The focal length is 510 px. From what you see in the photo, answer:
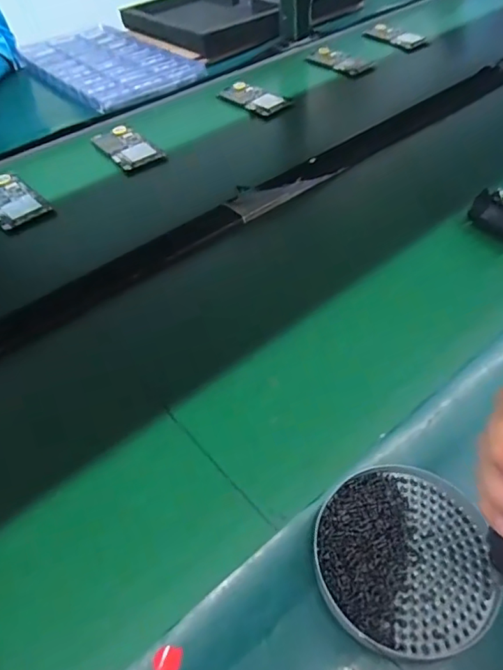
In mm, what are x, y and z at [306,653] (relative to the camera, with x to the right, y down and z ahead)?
(33, 193, 308)

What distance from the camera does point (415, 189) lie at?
0.74 meters

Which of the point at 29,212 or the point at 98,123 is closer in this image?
the point at 29,212

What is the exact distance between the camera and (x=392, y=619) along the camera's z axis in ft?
0.99

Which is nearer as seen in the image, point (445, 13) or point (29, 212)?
point (29, 212)

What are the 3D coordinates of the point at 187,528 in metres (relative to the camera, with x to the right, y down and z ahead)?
(-0.047, 0.144, 0.378)

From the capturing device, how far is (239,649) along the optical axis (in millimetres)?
305

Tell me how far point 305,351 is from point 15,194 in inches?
17.12

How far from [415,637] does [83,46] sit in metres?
1.09

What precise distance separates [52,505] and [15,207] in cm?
39.2

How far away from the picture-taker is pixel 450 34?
49.78 inches

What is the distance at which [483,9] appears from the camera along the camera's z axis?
1250mm

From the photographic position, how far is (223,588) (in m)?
0.32

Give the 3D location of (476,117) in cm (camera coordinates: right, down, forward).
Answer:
(32.1, -31.0, 72.4)

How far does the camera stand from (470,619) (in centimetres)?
30.4

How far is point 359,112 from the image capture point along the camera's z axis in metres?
1.26

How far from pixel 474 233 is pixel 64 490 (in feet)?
1.60

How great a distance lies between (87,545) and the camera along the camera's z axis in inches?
14.76

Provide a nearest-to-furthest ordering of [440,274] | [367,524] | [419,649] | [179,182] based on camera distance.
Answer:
1. [419,649]
2. [367,524]
3. [440,274]
4. [179,182]

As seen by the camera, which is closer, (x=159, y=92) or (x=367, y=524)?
(x=367, y=524)

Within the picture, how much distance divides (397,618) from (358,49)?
100.7 centimetres

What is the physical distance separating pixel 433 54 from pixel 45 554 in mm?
1397

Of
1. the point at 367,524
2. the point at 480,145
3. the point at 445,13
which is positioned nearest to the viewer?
the point at 367,524
